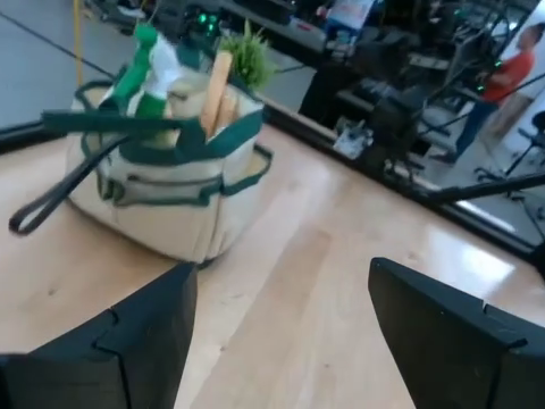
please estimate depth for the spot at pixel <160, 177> It's about 26 cm away.
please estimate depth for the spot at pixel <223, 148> It's about 26 cm away.
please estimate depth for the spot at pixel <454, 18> It's about 53 cm away.
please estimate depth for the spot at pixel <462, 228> It's about 73 cm away.
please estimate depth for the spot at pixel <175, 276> It's about 9 cm away.
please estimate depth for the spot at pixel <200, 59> It's about 39 cm away.
